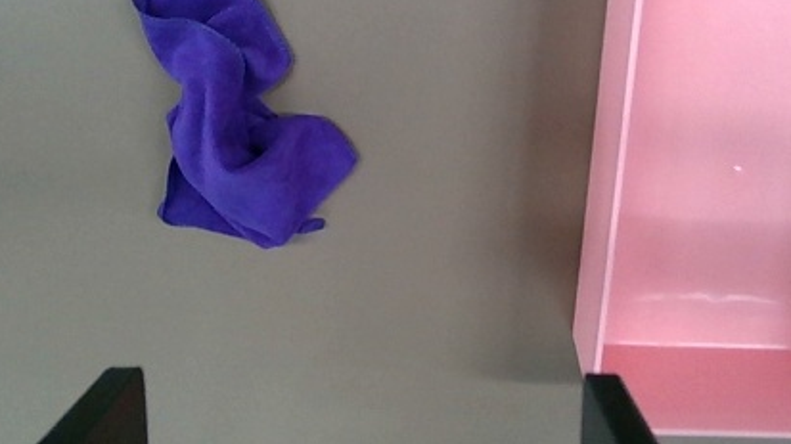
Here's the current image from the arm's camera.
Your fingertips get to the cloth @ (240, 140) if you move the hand 111 millimetres left, 3 millimetres up and 355 millimetres forward.
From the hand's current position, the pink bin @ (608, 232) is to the right.
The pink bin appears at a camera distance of 477 millimetres.
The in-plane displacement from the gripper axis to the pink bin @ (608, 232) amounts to 135 millimetres right and 50 millimetres down.
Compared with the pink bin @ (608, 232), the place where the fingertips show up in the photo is lower.
